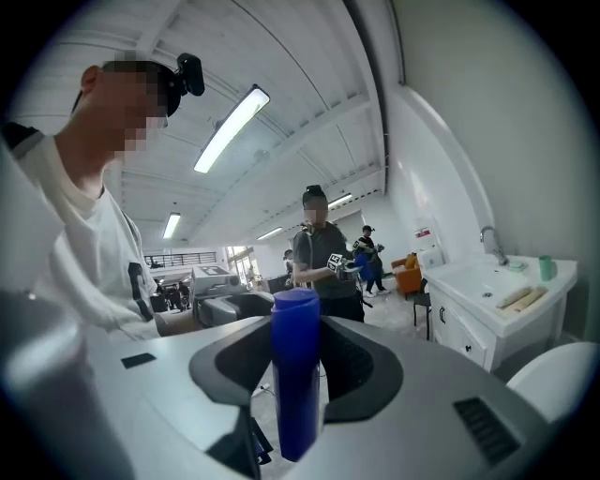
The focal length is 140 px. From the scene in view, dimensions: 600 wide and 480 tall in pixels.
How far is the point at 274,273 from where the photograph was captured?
4818mm

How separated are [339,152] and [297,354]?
3003 mm

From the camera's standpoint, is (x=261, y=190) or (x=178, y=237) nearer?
(x=261, y=190)

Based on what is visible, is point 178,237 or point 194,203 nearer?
point 194,203

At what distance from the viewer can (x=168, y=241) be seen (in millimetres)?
3179

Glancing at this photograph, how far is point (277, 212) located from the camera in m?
4.245

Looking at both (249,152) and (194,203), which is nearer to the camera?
(249,152)

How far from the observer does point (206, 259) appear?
421.7 cm

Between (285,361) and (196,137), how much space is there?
2.202 meters

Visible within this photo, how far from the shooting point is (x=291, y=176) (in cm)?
273.9

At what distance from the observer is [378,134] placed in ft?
5.772

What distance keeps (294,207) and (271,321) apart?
4117 mm

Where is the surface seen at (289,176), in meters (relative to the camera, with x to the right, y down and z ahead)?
(-0.169, -1.414, 2.724)

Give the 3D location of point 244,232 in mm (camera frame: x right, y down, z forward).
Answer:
(-1813, -473, 4652)

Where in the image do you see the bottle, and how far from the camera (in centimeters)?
(296, 375), 8.2 centimeters

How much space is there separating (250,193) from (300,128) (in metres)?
1.690

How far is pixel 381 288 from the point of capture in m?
3.077

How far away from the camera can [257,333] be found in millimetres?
78
